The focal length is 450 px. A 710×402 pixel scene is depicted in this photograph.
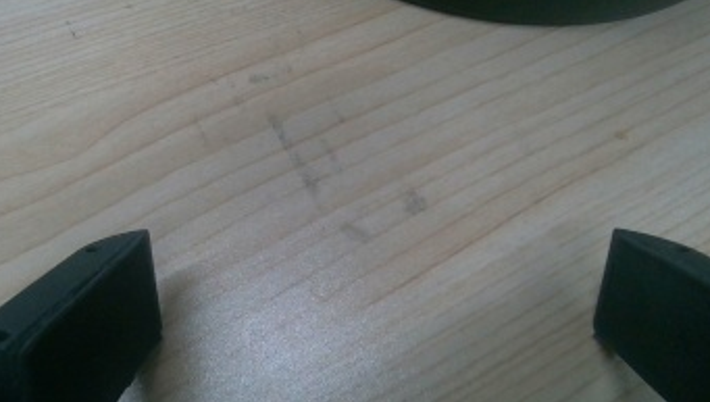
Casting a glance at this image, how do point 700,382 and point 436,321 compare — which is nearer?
point 700,382

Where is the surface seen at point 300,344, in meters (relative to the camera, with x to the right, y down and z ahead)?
(-0.012, 0.031, 0.095)

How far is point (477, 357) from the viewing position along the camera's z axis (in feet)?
0.316

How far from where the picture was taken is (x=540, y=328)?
100 millimetres

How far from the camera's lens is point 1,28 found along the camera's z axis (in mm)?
127

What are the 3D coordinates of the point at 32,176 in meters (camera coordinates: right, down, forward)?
(-0.080, -0.006, 0.107)

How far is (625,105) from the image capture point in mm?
127

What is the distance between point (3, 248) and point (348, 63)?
0.098 m

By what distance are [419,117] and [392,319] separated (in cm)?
5.4

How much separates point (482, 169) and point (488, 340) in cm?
4.2

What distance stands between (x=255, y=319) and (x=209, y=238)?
22 mm

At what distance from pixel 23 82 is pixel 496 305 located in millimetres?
135

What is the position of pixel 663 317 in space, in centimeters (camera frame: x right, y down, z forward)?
(4.8, 1.8, 7.2)

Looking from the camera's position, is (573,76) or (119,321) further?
(573,76)

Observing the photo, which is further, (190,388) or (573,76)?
(573,76)

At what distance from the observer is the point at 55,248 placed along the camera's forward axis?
100 mm

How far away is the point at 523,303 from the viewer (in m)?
0.102

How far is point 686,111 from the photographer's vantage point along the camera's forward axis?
0.127m

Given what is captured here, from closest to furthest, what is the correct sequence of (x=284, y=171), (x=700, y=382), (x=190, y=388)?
1. (x=700, y=382)
2. (x=190, y=388)
3. (x=284, y=171)

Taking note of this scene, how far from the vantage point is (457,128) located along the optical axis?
0.120 m

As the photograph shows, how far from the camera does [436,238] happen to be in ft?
0.352

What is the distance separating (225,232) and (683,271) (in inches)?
3.43

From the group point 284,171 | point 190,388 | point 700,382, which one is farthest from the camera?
point 284,171
